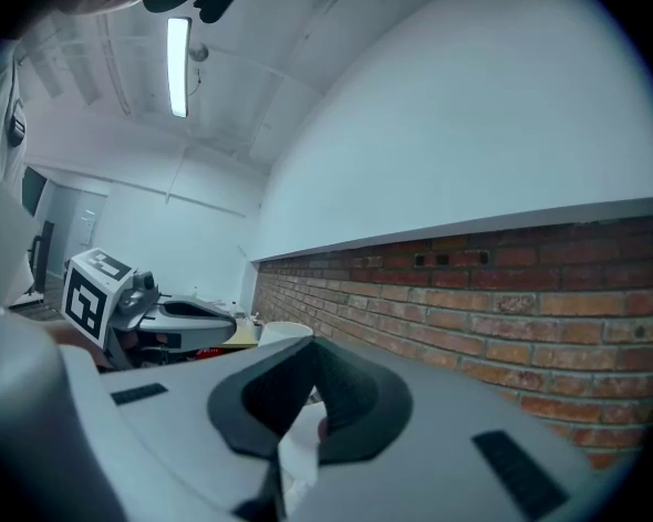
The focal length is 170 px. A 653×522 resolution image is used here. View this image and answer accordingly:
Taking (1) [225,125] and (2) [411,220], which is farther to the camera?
(1) [225,125]

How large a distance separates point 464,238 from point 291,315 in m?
0.875

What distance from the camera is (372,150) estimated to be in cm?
52.1

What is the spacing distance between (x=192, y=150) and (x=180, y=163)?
24.2cm

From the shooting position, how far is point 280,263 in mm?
1242

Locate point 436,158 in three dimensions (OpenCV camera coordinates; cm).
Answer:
(26.4, -24.6, 32.8)

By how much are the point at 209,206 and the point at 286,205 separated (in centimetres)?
146.3

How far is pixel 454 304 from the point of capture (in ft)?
1.126

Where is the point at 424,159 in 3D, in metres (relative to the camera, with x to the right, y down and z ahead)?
(0.247, -0.256, 0.355)

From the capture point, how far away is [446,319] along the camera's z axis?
34.9 centimetres

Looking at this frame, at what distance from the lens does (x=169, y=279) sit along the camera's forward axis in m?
1.550

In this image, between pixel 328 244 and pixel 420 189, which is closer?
pixel 420 189

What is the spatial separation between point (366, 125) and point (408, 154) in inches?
13.07

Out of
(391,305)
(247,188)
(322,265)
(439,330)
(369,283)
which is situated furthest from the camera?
(247,188)

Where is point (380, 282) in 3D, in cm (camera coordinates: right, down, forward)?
(17.3, 7.0, 52.9)

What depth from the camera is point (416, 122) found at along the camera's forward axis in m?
0.389

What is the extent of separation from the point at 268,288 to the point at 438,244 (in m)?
1.246

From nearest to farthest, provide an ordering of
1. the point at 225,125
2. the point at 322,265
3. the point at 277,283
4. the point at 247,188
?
the point at 322,265, the point at 277,283, the point at 225,125, the point at 247,188

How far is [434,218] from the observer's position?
0.317 m

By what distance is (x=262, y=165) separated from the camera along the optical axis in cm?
225.7

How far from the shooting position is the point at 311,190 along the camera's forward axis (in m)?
0.826

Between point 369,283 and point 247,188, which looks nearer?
point 369,283

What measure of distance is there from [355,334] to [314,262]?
42.8 centimetres
